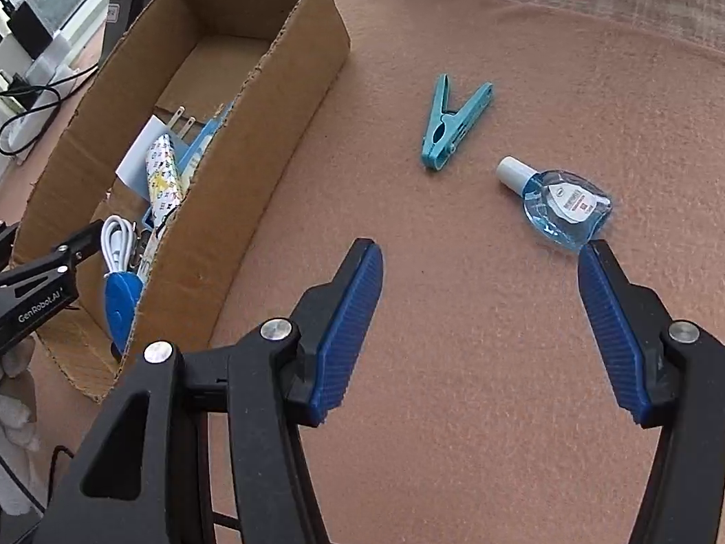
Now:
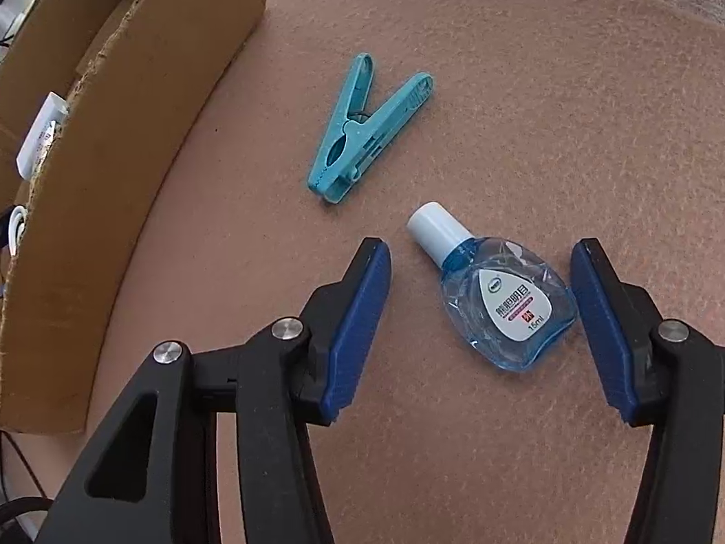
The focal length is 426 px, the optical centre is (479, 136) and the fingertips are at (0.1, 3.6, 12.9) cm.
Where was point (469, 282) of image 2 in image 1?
[543, 195]
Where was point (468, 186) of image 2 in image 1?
[527, 149]
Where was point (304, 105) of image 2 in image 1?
[401, 112]
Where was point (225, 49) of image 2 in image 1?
[326, 78]
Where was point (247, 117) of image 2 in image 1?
[354, 124]
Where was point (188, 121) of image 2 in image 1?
[302, 130]
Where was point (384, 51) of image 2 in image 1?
[453, 73]
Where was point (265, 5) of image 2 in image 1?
[350, 47]
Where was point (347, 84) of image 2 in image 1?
[437, 93]
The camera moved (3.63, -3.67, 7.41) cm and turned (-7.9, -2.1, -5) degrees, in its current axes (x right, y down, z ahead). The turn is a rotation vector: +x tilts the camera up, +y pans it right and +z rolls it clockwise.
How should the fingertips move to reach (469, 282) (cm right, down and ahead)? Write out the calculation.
Same point in image 1: (543, 195)
Lens distortion: small
Corrected for the turn = (543, 195) rotated by (7.9, 2.1, 5) degrees = (555, 142)
Disparity in y = 142 - 282 = -140 px
Pixels from centre = 142 - 136 = 6 px
Depth = (focal length * move down - pixels from centre * move ahead) / disparity = (426 * (-3.67) - 6 * 7.41) / (-140) = (-1563.42 - 44.46) / (-140) = -1607.88 / (-140) = 11.5 cm
Right of the camera: about -0.3 cm
Down from the camera: about 4.1 cm
Offset = (right, down, depth) - fingertips = (-0.3, 4.1, 11.5) - (0.1, 3.6, 12.9) = (-0.4, 0.5, -1.4) cm
Between the fingers? yes
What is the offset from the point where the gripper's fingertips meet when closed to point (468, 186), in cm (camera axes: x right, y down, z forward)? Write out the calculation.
Same point in image 1: (527, 149)
Lens distortion: small
Corrected for the turn = (527, 149) rotated by (7.9, 2.1, 5) degrees = (544, 95)
Disparity in y = 95 - 186 = -91 px
Pixels from centre = 95 - 136 = -41 px
Depth = (focal length * move down - pixels from centre * move ahead) / disparity = (426 * (-3.67) - (-41) * 7.41) / (-91) = (-1563.42 - (-303.81)) / (-91) = -1259.61 / (-91) = 13.8 cm
Right of the camera = (x - centre x) * depth / focal length = (468 - 479) * 13.8 / 426 = -0.4 cm
Down from the camera = (y - centre y) * depth / focal length = (186 - 136) * 13.8 / 426 = 1.6 cm
Offset = (right, down, depth) - fingertips = (-0.4, 1.6, 13.8) - (0.1, 3.6, 12.9) = (-0.5, -2.0, 0.9) cm
Between the fingers? maybe
